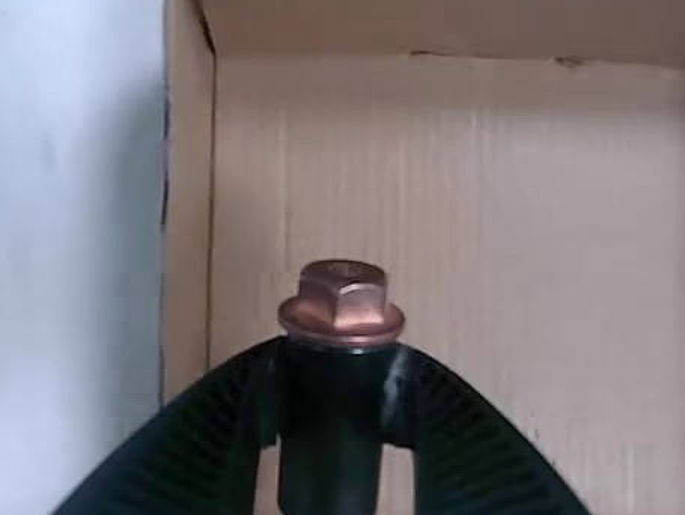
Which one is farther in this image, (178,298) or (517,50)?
(517,50)

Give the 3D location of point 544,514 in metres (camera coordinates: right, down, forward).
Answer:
(0.025, 0.032, 0.086)

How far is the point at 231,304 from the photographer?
171mm

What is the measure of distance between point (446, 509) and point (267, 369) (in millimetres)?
42

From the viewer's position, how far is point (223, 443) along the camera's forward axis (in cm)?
9.9

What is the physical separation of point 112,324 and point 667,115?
14.9cm

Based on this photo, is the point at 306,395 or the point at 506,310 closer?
the point at 306,395

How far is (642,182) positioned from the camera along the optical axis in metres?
0.175

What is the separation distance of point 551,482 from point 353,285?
41 mm

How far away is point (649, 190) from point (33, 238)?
6.07 inches

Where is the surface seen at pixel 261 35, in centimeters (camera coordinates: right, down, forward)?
(-1.9, -5.2, 15.9)

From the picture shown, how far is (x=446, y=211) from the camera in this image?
17.1 cm

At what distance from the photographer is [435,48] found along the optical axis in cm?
16.8

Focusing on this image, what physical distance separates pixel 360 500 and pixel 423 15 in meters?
0.101

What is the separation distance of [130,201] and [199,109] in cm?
3.1

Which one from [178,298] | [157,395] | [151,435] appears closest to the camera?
[151,435]

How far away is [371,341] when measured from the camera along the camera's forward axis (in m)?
0.112

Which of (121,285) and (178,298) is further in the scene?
(121,285)

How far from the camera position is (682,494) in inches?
6.89

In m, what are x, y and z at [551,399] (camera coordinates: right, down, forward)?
(0.052, 0.036, 0.173)

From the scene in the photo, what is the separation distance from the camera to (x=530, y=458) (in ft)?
0.316

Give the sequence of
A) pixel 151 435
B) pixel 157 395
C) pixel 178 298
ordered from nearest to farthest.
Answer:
pixel 151 435, pixel 178 298, pixel 157 395

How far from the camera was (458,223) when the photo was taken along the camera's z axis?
172 millimetres
